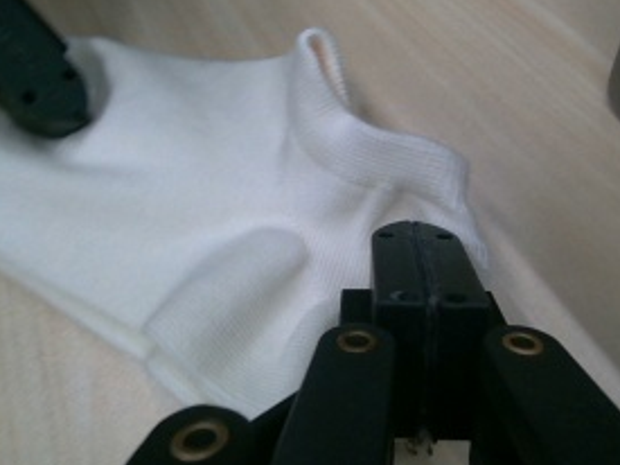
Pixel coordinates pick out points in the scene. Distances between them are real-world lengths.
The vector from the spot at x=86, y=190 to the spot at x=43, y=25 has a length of 2.0 in.
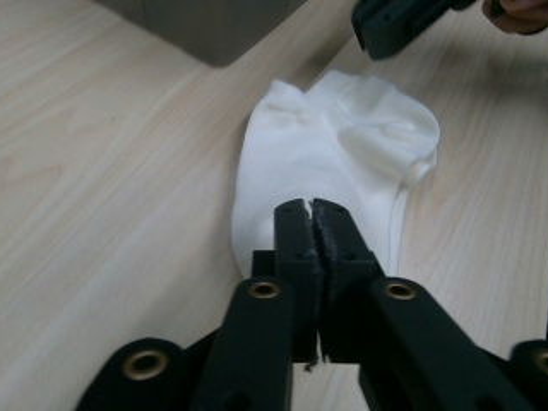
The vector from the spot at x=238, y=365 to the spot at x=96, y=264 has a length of 4.9 in.
